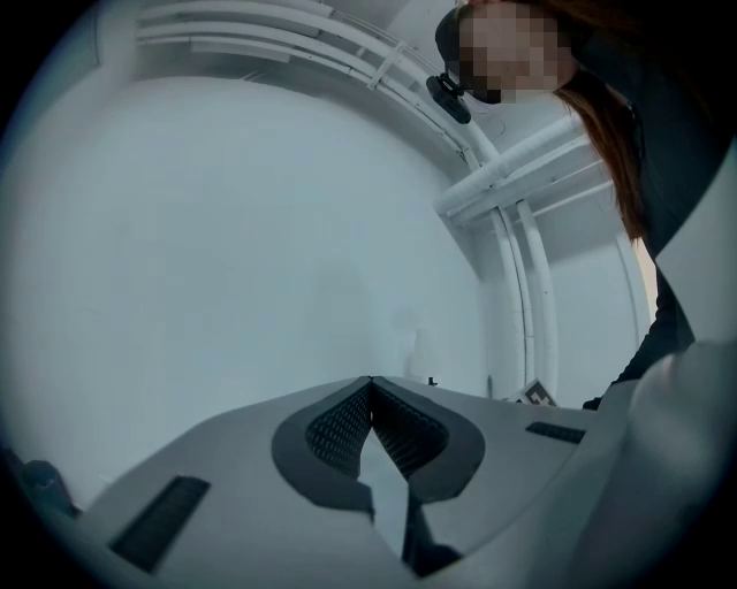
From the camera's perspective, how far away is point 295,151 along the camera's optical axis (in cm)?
64.7

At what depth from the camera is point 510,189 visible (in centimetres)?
81.6

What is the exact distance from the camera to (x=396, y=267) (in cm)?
81.7

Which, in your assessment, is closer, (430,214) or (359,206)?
(359,206)

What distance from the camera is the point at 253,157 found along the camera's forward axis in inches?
21.35

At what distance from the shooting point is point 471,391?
97.0cm

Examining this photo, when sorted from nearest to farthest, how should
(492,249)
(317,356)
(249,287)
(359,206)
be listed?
(249,287) < (317,356) < (359,206) < (492,249)

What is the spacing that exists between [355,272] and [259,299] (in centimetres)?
36.8

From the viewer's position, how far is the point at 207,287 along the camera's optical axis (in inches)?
16.44

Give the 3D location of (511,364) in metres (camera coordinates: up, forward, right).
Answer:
(-0.507, 0.992, 1.026)

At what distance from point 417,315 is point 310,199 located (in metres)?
0.716

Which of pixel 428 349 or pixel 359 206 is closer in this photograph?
pixel 428 349

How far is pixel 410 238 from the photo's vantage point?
36.06 inches

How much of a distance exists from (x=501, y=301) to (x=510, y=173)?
0.908m

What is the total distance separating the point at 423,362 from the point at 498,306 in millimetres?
1013

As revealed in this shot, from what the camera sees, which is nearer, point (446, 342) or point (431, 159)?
point (446, 342)

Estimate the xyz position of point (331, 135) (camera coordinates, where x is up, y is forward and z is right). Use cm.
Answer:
(91.2, 77.8, -21.8)

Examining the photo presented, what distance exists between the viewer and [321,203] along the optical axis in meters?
0.674

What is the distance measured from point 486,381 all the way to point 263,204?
1729mm

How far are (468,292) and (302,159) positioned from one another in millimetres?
1280

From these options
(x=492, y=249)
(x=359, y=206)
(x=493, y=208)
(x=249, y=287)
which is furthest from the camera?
(x=492, y=249)

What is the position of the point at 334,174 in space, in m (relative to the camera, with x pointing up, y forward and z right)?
(0.581, 0.736, -0.167)

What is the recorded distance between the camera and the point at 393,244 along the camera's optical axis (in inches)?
32.95
